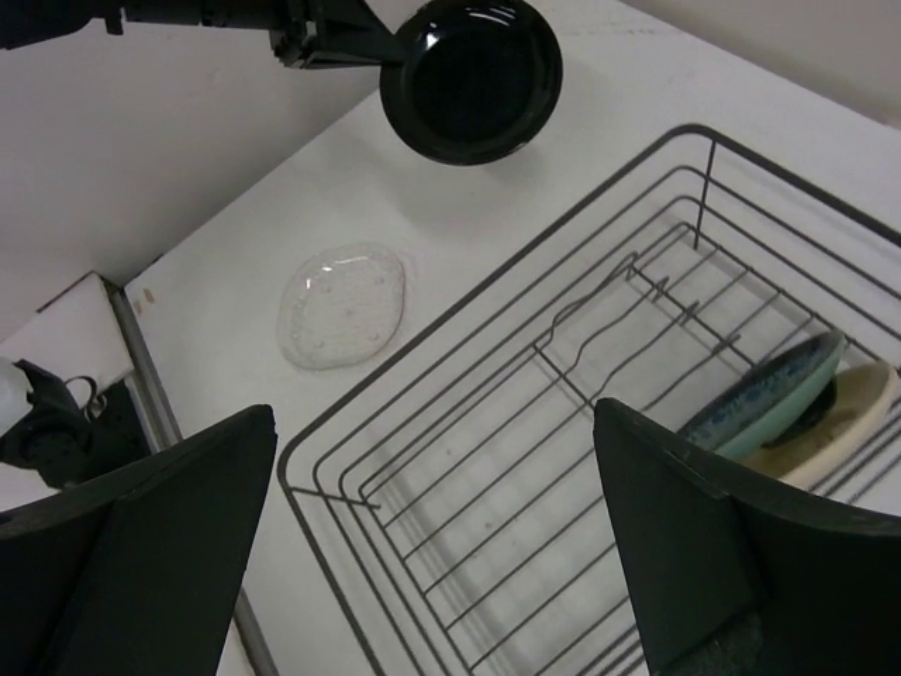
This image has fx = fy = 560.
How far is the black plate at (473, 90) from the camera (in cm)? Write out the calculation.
Actual size ≈ 15.1 cm
Edges: (380, 82), (561, 82)
Size in the image = 561 - 380 = 181 px
Distance from the camera = focal length · actual size / size in the image = 560 · 15.1 / 181 = 46.7 cm
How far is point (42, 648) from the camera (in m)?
0.067
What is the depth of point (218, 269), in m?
0.668
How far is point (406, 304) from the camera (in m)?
0.559
